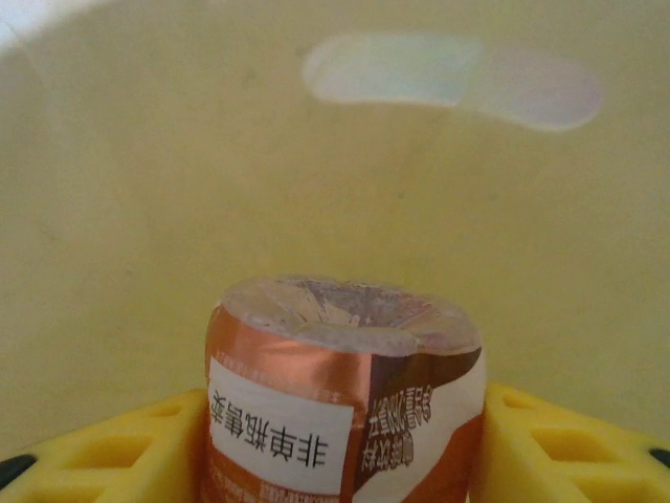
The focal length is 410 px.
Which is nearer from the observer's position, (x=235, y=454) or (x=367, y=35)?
(x=235, y=454)

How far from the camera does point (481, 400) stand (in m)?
0.076

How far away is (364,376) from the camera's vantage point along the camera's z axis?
0.201 ft

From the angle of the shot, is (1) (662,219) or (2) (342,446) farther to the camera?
(1) (662,219)

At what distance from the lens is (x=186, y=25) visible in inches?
3.72

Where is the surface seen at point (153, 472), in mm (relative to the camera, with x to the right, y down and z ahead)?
(-26, 32, 60)

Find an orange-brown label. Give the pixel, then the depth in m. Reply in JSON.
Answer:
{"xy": [347, 398], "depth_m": 0.061}

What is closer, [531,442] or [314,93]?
[531,442]

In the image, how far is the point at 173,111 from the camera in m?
0.111

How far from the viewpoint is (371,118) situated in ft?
0.463

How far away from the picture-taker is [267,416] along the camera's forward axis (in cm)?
6.3

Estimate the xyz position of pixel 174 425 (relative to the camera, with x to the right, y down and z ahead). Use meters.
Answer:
(-0.027, 0.030, 0.072)

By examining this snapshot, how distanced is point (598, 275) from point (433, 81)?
0.341 feet

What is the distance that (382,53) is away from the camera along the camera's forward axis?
0.115 meters

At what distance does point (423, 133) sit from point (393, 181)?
0.029m

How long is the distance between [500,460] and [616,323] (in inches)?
5.20

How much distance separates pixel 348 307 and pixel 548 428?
0.141ft

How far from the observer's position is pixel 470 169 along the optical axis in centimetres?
15.8
